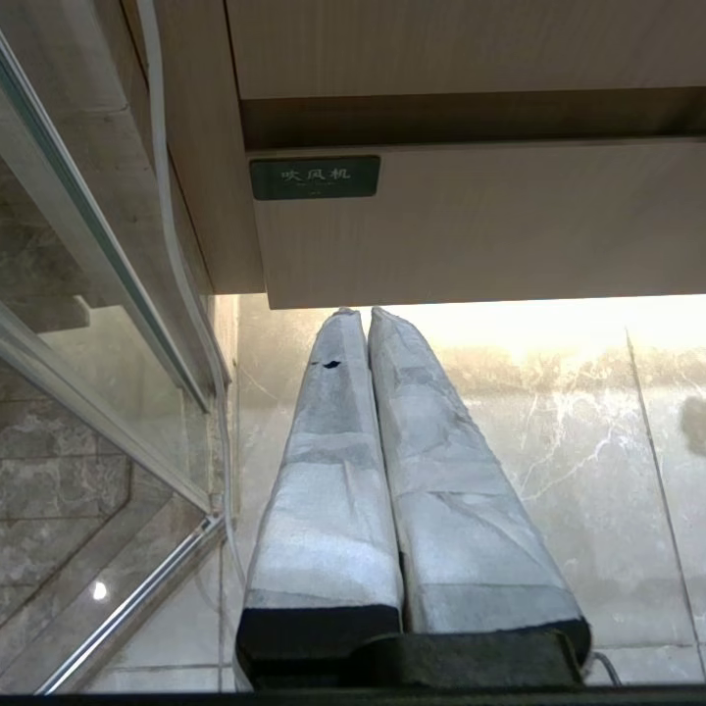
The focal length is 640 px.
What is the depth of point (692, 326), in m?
0.80
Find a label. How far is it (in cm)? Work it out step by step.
Pixel: (316, 176)
Opposite edges: (251, 180), (379, 175)
Apparent span = sqrt((379 - 251)**2 + (180 - 175)**2) = 128 px
Physical span ~ 9.5 cm
Distance from the camera = focal length * physical span / apparent span = 640 * 9.5 / 128 = 47.5 cm
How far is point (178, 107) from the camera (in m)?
0.40
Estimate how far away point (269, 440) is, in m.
0.78
